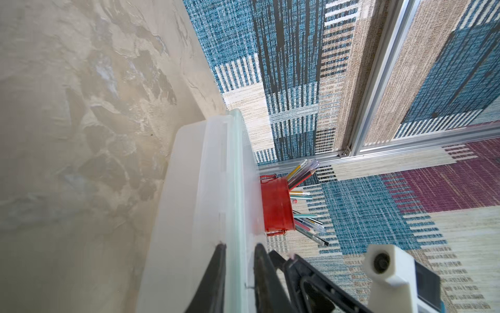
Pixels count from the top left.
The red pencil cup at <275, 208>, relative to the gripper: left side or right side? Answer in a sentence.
In the photo, the red pencil cup at <275, 208> is found to the right of the gripper.
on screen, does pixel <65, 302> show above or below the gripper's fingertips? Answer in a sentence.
Pixel <65, 302> appears below the gripper's fingertips in the frame.
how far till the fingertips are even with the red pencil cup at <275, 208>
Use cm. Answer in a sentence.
The approach-axis offset between the TCP and the red pencil cup at <275, 208> is 16 cm.
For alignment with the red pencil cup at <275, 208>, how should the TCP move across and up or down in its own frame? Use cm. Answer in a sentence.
To line the gripper up with the red pencil cup at <275, 208> in its own frame, it should move 6 cm right and 13 cm down.
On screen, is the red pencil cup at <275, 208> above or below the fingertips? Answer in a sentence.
The red pencil cup at <275, 208> appears above the fingertips in the image.
